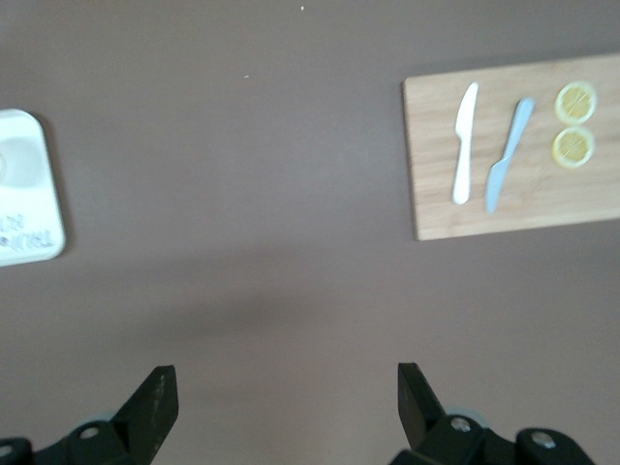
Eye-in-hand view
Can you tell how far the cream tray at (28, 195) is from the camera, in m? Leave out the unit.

0.559

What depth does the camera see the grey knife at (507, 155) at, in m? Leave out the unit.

0.553

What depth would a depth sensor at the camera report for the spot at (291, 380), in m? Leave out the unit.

0.594

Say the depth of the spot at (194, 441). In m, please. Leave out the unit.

0.601

